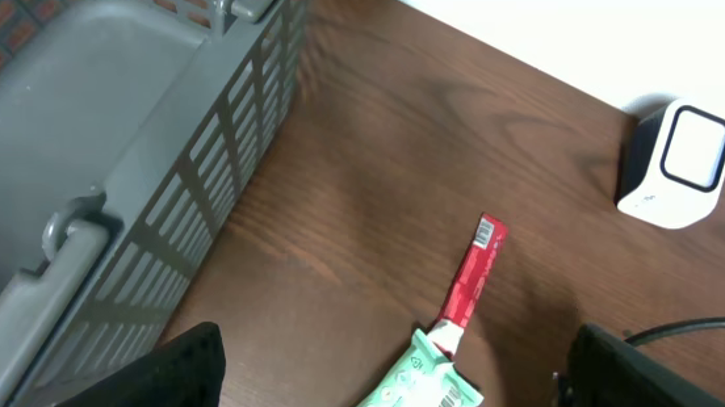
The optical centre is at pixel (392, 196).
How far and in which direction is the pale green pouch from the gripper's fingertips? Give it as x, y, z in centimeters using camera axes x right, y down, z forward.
(2.5, 14.3, 27.1)
